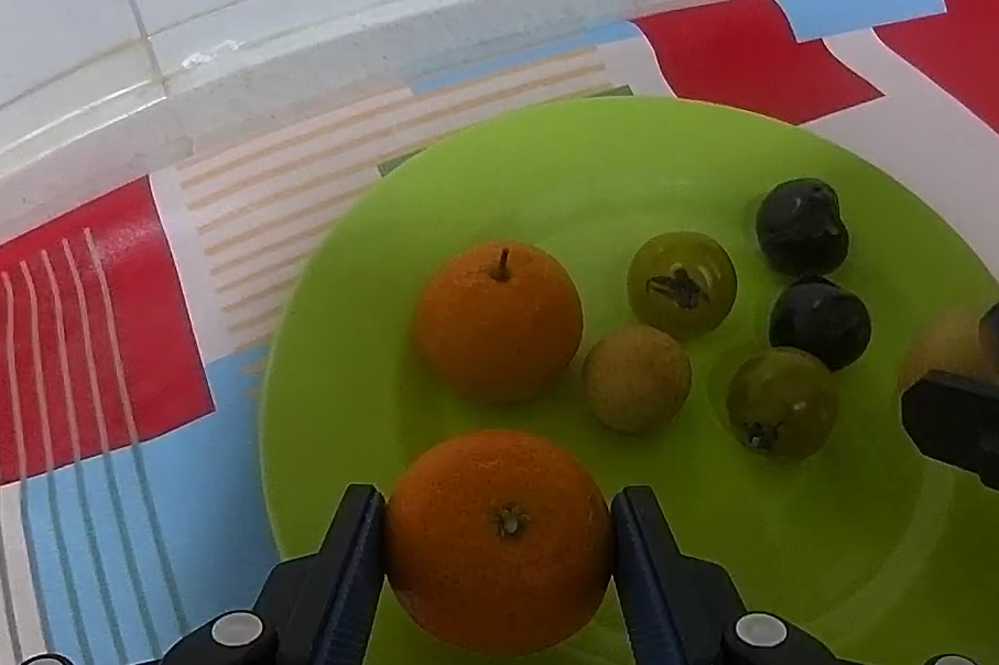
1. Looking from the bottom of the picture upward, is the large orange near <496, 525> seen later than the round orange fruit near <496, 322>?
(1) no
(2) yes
1
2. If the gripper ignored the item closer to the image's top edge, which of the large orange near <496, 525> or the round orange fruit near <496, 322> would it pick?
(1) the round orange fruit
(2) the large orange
2
